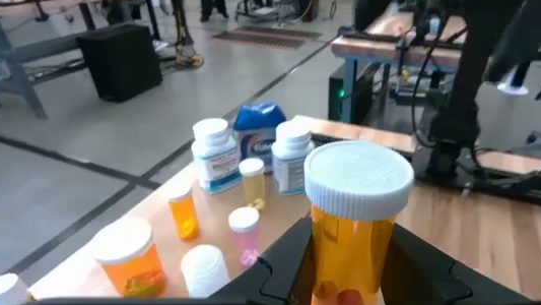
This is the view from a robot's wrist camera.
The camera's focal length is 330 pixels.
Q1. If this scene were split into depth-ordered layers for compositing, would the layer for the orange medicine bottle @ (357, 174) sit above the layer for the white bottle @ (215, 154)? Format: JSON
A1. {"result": "yes"}

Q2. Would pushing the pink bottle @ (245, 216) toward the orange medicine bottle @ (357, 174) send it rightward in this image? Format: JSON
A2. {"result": "yes"}

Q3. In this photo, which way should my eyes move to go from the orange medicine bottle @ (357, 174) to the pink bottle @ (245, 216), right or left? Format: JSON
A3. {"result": "left"}

